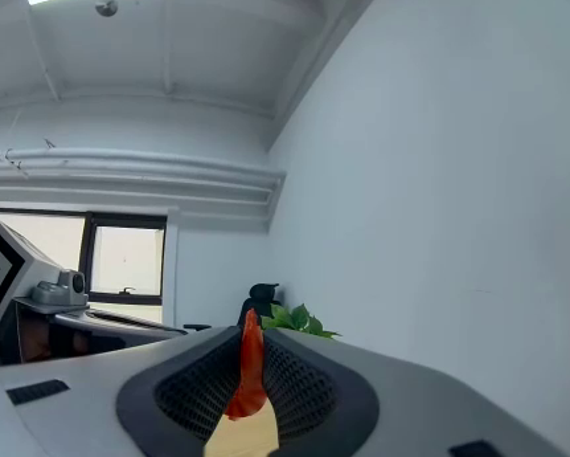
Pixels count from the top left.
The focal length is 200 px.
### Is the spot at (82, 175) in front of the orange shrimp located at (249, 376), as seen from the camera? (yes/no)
no

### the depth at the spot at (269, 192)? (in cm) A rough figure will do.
about 215 cm

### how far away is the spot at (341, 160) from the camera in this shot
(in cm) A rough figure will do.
about 113 cm

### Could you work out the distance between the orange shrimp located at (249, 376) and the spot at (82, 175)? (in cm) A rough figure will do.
about 220 cm

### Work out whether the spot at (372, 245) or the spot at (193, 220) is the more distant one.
the spot at (193, 220)

